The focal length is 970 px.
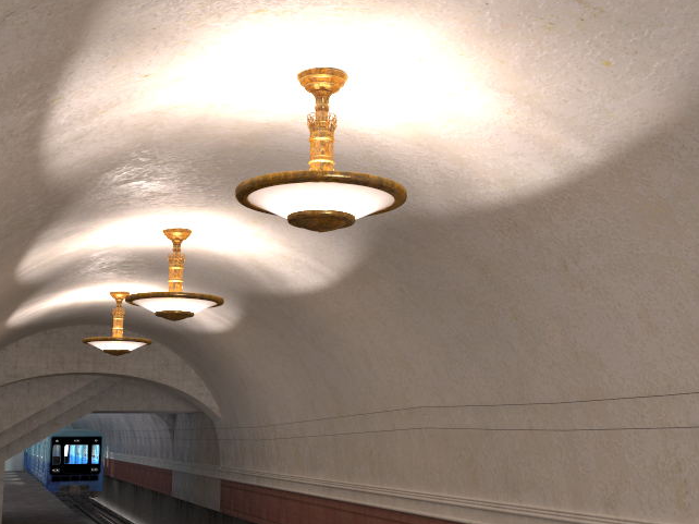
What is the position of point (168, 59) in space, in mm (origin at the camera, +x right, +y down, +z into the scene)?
(-936, -1048, 5050)

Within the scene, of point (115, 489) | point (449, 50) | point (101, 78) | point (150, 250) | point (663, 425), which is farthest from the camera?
point (115, 489)

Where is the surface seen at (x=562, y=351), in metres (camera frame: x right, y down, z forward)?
(1.72, 0.72, 7.75)

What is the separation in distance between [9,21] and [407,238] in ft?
17.5

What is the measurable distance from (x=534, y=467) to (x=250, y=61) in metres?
4.87

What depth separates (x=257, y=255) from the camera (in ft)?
35.9

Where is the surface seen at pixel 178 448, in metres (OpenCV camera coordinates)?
(-4.42, 4.81, 25.17)

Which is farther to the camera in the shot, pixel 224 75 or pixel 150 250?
pixel 150 250

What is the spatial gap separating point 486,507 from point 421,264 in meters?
2.58

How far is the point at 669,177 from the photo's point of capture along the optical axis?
5.58m

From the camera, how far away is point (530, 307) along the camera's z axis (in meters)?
7.82

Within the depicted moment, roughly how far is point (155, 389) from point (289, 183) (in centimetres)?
1729

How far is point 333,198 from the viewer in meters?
5.41

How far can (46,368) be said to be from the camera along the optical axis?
61.5 feet

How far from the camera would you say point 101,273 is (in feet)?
41.8

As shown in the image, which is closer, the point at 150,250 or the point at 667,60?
the point at 667,60

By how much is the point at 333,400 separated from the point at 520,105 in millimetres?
8089

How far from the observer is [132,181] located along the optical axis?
778 centimetres

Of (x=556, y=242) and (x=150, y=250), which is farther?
(x=150, y=250)

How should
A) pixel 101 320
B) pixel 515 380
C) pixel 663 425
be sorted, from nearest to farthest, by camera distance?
pixel 663 425
pixel 515 380
pixel 101 320

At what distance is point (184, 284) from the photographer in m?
13.6

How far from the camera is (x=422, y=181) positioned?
732 centimetres

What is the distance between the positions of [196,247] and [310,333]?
216cm
